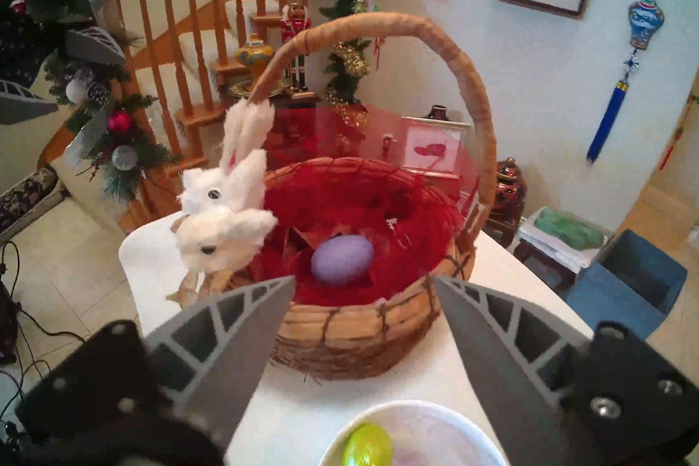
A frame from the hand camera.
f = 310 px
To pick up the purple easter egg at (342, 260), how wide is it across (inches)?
Roughly 2.1 inches.

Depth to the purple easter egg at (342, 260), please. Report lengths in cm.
24.2 centimeters from the camera.

